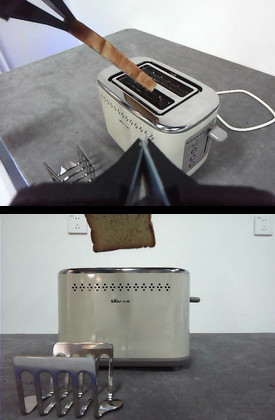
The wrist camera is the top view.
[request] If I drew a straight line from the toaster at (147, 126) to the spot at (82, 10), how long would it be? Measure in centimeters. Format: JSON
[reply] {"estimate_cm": 134.6}
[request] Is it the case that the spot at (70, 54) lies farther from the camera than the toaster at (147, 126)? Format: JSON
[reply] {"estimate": true}
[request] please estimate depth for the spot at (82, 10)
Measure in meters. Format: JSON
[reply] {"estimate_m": 1.452}
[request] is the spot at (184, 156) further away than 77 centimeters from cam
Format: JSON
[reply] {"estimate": false}
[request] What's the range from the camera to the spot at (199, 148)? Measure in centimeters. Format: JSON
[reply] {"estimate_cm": 39.8}
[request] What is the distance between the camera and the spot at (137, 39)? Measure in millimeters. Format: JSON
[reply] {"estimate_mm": 1021}
